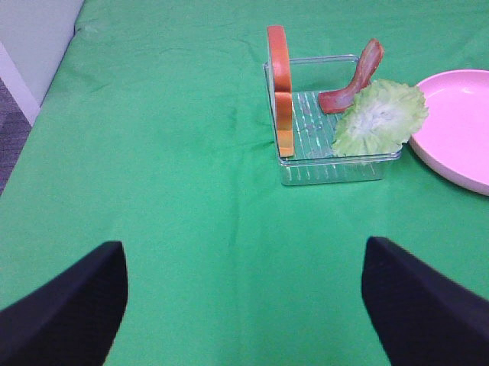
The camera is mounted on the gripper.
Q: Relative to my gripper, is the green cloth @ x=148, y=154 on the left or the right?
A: Left
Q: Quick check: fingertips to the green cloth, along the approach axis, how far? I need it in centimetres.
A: 35.8 centimeters
